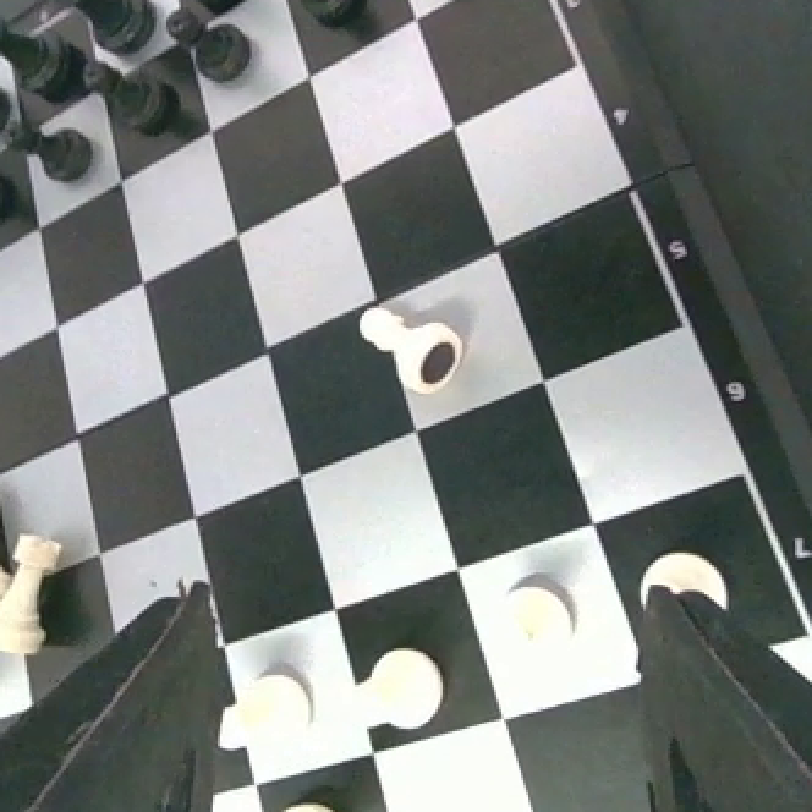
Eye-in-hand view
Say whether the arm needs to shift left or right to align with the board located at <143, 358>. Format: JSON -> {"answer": "left"}
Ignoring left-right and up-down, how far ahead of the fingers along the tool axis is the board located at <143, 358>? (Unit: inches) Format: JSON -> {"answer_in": 5.9}
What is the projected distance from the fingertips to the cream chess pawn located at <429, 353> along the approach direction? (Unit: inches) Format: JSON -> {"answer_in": 4.4}
